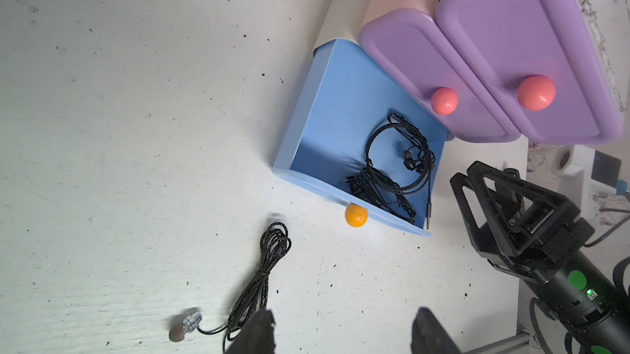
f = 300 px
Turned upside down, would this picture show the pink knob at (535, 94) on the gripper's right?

no

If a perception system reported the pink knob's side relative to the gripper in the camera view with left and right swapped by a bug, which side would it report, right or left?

left

